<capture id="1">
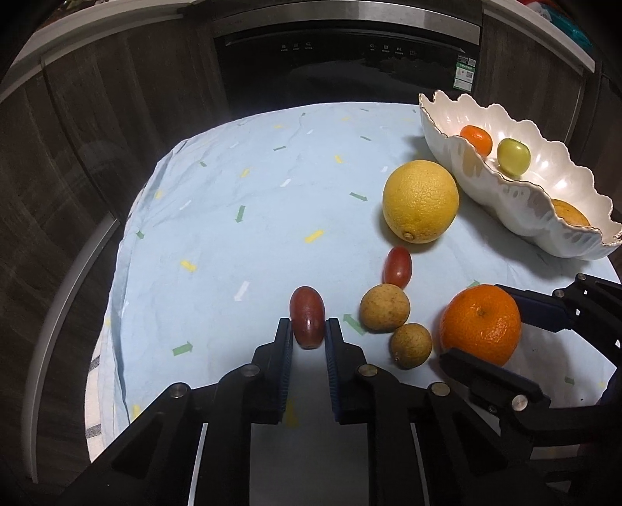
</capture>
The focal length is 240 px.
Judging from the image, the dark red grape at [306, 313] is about 0.034 m long.
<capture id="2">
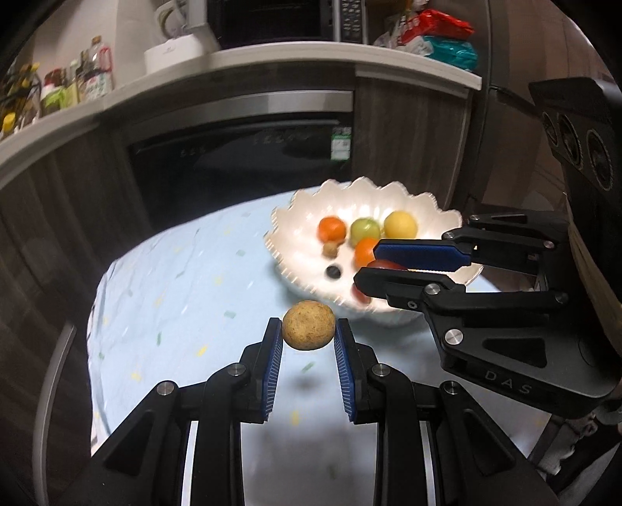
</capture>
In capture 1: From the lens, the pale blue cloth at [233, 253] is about 0.161 m away.
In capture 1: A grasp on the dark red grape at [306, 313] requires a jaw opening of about 0.018 m.
